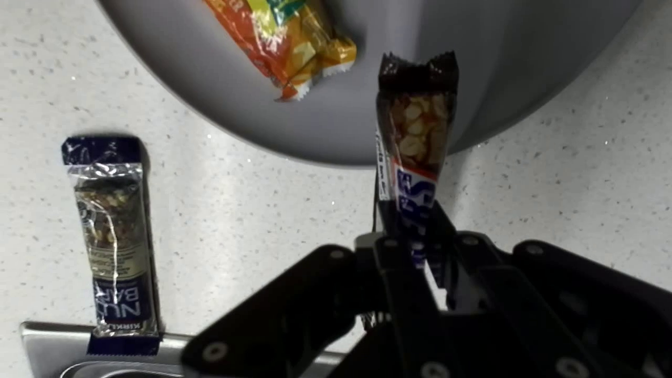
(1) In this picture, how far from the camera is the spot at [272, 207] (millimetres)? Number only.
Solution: 239
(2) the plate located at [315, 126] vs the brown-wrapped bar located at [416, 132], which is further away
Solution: plate
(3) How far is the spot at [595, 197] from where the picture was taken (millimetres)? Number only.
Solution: 229
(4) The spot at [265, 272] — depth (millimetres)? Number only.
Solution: 261
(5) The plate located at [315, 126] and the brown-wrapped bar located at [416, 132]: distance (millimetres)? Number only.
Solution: 85
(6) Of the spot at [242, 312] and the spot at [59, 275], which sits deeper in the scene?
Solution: spot at [59, 275]
